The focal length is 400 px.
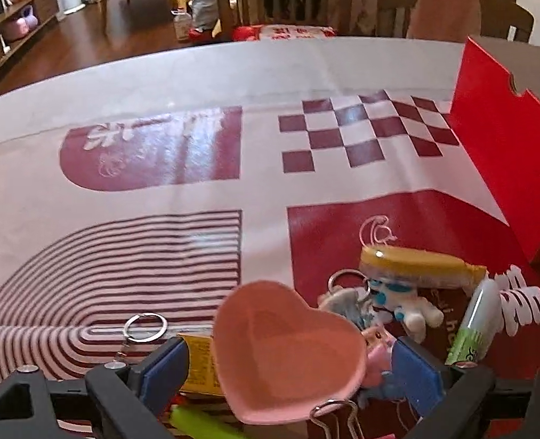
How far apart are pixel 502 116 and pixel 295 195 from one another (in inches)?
7.61

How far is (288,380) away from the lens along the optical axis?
0.177 m

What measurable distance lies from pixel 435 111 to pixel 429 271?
0.268 m

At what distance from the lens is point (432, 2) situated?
2.769 ft

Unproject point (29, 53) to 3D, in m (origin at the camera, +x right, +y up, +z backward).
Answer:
(-2.212, 1.547, -2.954)

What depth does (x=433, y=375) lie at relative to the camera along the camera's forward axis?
0.325ft

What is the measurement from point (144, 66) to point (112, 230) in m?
0.334

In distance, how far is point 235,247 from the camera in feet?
0.969

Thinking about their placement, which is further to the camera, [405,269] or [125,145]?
[125,145]

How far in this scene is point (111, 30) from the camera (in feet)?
9.905

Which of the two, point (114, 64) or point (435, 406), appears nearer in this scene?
point (435, 406)

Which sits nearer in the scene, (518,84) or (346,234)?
(346,234)

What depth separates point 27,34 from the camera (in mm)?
2884

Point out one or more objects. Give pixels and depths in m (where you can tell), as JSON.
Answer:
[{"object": "yellow brush", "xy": [418, 265], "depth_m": 0.227}, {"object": "pink heart-shaped dish", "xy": [285, 356], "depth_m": 0.181}, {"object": "binder clip", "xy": [338, 420]}, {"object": "white figurine keychain", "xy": [396, 303], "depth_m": 0.232}, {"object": "green-and-white pen", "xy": [477, 319], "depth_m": 0.211}, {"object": "green marker", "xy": [216, 431], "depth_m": 0.190}]

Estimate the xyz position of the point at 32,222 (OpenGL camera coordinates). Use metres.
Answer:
(-0.225, 0.001, -0.331)

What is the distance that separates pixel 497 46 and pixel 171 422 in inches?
16.99

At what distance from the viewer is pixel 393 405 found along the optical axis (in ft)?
0.669

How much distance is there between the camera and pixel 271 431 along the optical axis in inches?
7.92
